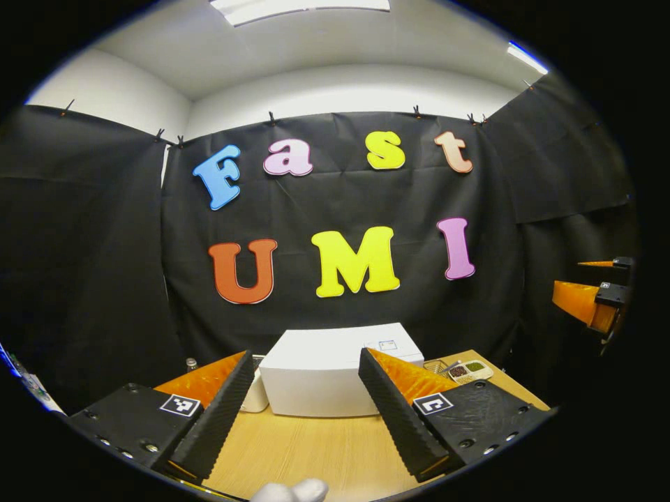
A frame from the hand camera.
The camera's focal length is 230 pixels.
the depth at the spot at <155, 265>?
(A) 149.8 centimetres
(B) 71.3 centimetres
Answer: (B) 71.3 centimetres
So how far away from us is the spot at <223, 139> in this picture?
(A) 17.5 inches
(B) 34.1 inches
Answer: (B) 34.1 inches
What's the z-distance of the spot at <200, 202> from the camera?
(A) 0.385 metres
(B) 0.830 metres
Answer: (B) 0.830 metres
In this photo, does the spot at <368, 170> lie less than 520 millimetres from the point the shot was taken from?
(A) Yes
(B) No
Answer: (B) No
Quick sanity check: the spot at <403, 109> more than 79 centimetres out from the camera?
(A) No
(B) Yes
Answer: (B) Yes
